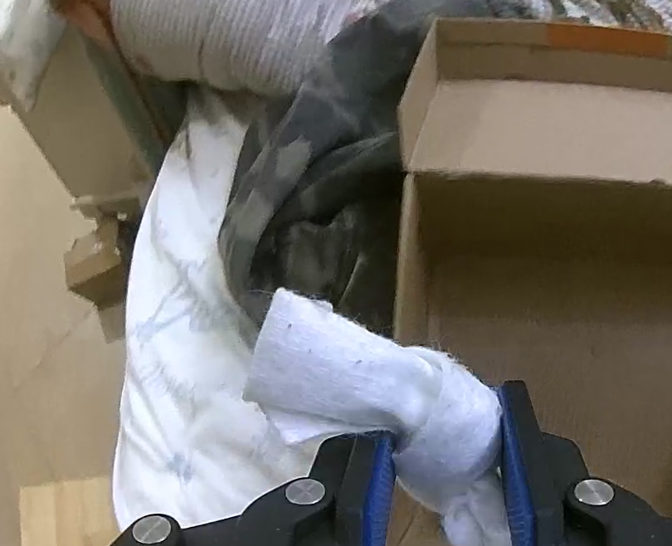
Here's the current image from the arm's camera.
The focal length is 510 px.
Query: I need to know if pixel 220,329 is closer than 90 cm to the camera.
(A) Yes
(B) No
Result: A
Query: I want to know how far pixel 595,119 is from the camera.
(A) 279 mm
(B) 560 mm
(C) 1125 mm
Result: A
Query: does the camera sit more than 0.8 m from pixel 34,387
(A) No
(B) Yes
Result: B
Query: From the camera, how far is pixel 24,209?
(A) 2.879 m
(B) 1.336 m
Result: B
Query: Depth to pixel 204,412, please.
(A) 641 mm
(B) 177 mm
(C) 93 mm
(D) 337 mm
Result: D
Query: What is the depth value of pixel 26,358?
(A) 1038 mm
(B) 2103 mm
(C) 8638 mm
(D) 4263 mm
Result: A
